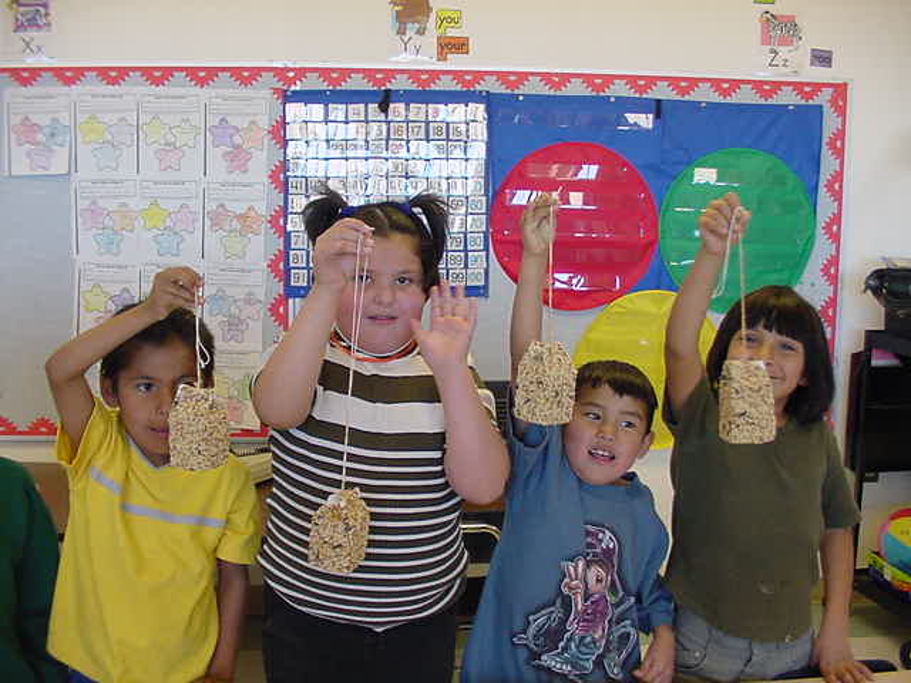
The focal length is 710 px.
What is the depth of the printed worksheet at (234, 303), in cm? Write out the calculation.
Edge pixels: (234, 270), (234, 351)
Real size ≈ 27.7 cm
Size in pixels = 351 - 270 = 81 px
Distance = focal length * real size / size in pixels = 710 * 27.7 / 81 = 242.8 cm
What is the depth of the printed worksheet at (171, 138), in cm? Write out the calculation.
Edge pixels: (173, 95), (173, 180)
Real size ≈ 28.5 cm
Size in pixels = 180 - 95 = 85 px
Distance = focal length * real size / size in pixels = 710 * 28.5 / 85 = 238.1 cm
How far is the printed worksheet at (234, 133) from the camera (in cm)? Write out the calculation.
Edge pixels: (238, 94), (238, 183)
Real size ≈ 29.8 cm
Size in pixels = 183 - 94 = 89 px
Distance = focal length * real size / size in pixels = 710 * 29.8 / 89 = 237.7 cm
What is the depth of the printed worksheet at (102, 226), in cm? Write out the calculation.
Edge pixels: (106, 179), (106, 263)
Real size ≈ 28.4 cm
Size in pixels = 263 - 179 = 84 px
Distance = focal length * real size / size in pixels = 710 * 28.4 / 84 = 240.0 cm
